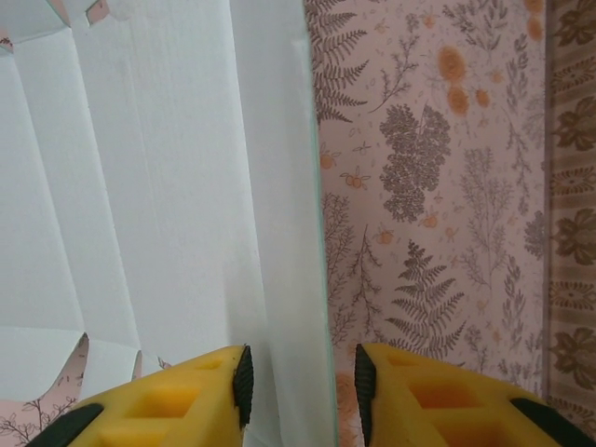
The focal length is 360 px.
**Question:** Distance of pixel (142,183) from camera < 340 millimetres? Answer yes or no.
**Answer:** yes

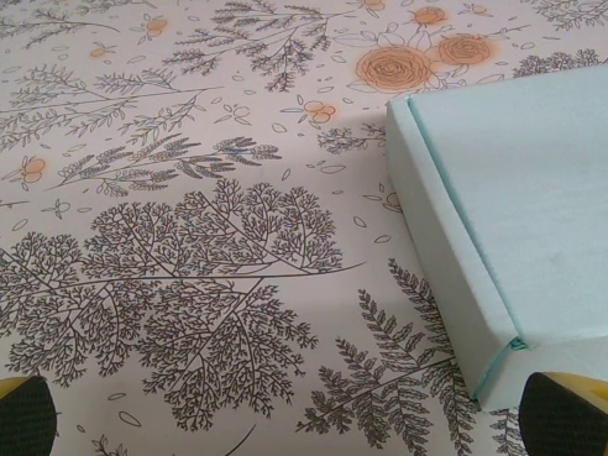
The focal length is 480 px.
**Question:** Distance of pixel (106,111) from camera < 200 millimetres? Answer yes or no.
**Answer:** no

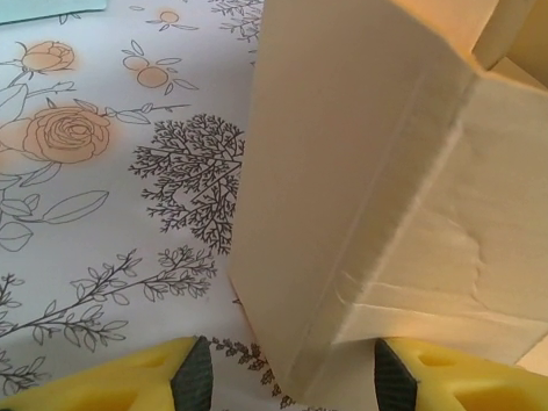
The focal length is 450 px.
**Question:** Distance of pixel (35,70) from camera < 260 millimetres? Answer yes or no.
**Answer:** yes

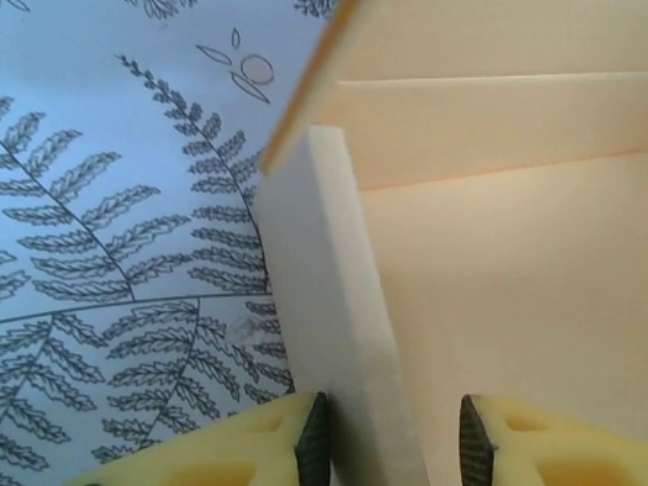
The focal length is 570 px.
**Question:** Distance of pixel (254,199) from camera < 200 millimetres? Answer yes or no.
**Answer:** yes

